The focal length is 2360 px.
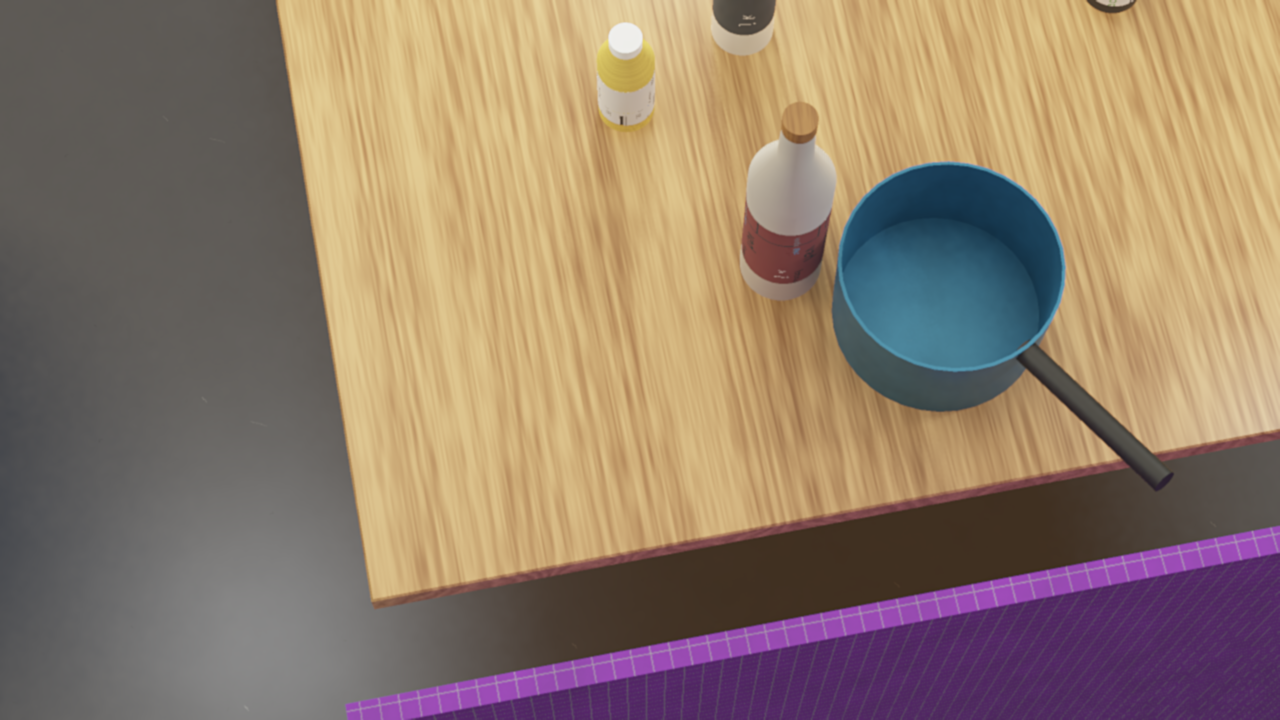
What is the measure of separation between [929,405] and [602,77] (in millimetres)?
422

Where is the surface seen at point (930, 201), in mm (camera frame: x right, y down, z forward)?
(268, -146, 2173)

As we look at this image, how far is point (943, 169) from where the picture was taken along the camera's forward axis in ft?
6.933

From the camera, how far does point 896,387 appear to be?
2.111m

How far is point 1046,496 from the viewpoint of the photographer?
2.770 meters

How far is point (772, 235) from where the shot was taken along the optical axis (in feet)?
6.725

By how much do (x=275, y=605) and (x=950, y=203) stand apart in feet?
3.258

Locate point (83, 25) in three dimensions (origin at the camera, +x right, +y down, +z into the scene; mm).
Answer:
(-706, -424, 2991)

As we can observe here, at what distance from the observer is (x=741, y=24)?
87.17 inches

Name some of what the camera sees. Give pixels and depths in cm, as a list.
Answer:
- pot [960, 298]: 217.9 cm

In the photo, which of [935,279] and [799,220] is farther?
[935,279]

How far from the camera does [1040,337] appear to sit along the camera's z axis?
2054 mm

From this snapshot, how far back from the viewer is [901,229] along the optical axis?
220.3 cm

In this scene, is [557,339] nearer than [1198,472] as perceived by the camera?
Yes

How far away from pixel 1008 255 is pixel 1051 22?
9.95 inches

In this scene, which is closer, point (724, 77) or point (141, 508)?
point (724, 77)

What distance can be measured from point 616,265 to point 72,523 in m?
0.900

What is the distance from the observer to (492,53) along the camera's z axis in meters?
2.273
